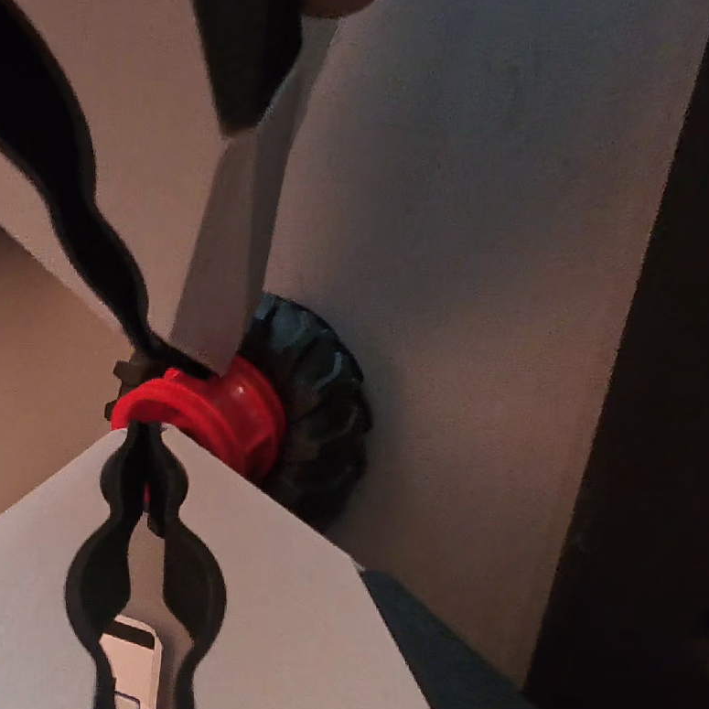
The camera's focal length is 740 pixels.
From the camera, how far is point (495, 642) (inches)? 5.8 in
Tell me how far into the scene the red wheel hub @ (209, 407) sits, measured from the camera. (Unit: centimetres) 13.4 cm
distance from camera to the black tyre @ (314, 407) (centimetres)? 14.4 cm
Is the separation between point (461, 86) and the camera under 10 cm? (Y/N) N
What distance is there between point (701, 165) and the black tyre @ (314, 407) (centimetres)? 6.6 cm
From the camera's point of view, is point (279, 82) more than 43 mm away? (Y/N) Y
